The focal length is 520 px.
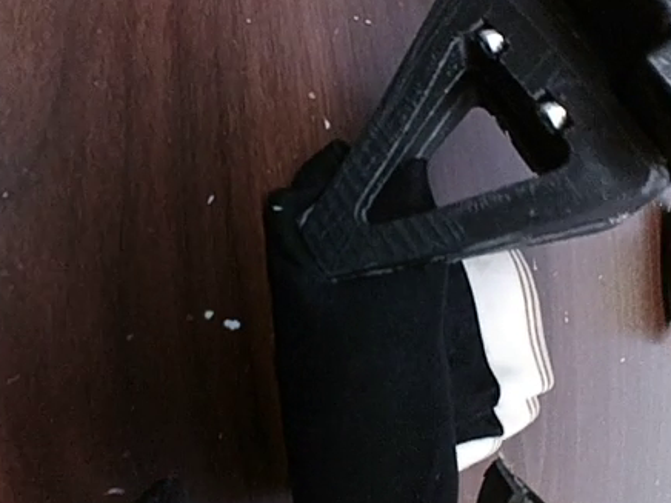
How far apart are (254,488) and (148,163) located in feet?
0.296

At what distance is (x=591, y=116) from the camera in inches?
3.62

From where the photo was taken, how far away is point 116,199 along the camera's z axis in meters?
0.112

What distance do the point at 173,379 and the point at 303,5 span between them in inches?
4.53

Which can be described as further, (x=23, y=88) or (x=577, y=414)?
(x=577, y=414)

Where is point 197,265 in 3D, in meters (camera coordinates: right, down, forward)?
(-0.034, 0.004, 0.125)

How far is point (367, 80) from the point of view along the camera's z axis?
0.545ft

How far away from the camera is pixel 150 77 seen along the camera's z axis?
0.117 meters

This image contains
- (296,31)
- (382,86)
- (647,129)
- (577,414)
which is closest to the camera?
(647,129)

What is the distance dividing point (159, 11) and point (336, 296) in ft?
0.278

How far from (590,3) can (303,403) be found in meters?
0.111

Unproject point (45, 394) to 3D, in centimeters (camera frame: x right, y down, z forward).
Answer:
(-6.3, 3.2, 9.9)

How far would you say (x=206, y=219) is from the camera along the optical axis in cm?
12.7

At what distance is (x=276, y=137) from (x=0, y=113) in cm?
7.4

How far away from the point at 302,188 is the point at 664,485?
1.838 ft

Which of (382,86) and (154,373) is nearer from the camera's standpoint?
(154,373)

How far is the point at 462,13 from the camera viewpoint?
10.3 centimetres

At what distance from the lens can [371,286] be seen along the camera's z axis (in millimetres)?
122

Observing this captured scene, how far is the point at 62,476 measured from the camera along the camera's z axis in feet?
0.325

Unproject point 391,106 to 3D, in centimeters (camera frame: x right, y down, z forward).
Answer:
(1.3, -3.3, 11.5)

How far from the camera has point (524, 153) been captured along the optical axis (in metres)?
0.133

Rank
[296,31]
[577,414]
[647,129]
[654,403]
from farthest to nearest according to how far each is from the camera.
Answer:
1. [654,403]
2. [577,414]
3. [296,31]
4. [647,129]

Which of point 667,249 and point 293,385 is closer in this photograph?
point 293,385
